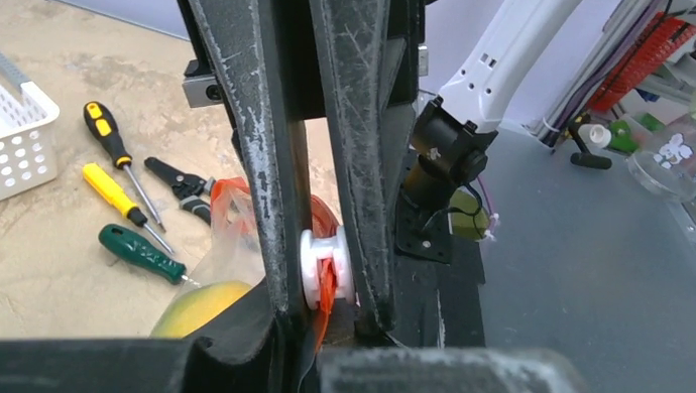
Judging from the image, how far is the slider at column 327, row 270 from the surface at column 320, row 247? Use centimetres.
0.4
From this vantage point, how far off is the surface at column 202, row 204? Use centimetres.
46.9
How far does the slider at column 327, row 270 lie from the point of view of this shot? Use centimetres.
8.0
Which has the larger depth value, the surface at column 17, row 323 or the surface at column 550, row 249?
surface at column 550, row 249
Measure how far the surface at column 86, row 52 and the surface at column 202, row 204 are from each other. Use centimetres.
33.4
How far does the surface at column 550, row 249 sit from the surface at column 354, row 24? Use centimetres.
59.2
